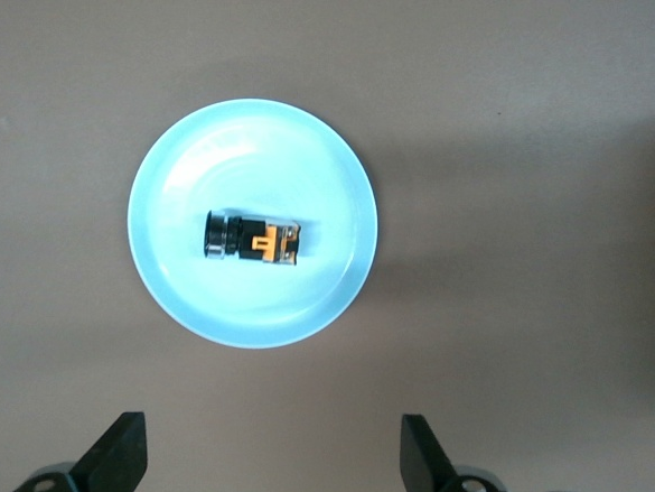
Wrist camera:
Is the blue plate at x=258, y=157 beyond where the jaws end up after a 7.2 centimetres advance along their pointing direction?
Yes.

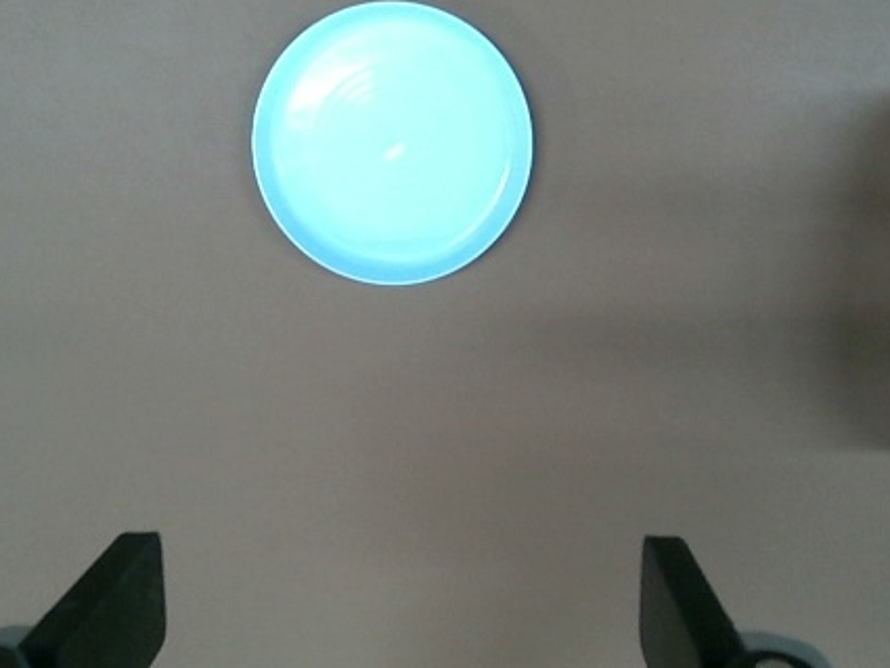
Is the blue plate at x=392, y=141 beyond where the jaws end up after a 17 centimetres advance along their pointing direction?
Yes.

